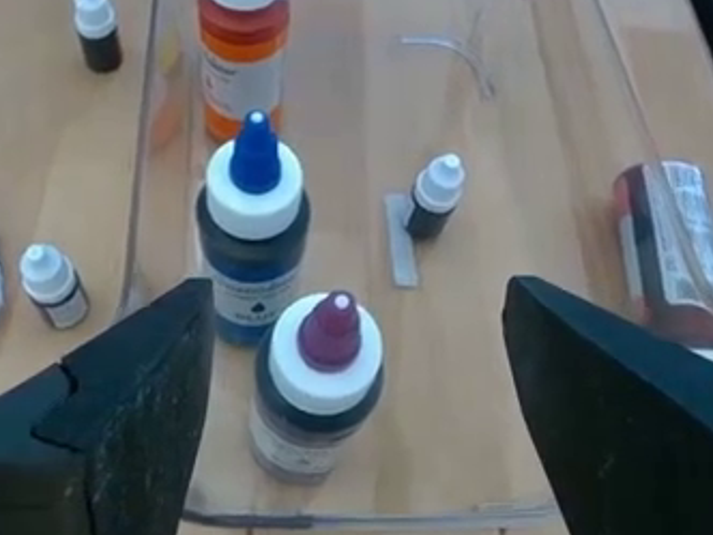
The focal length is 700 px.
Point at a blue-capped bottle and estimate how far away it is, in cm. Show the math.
Pixel: (254, 198)
Edge pixels: (199, 238), (307, 218)
Span in pixels = √((307 - 199)² + (238 - 218)²) = 110 px
True span ≈ 3.3 cm
Distance = focal length · true span / span in pixels = 700 · 3.3 / 110 = 21.0 cm
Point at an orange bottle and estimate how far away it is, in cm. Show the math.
Pixel: (243, 3)
Edge pixels: (198, 15), (288, 15)
Span in pixels = 288 - 198 = 90 px
True span ≈ 3.4 cm
Distance = focal length · true span / span in pixels = 700 · 3.4 / 90 = 26.4 cm
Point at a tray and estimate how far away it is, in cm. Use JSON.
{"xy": [454, 50], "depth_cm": 36.3}
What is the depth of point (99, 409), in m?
0.065
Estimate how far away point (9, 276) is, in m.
0.281
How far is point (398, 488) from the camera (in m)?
0.245
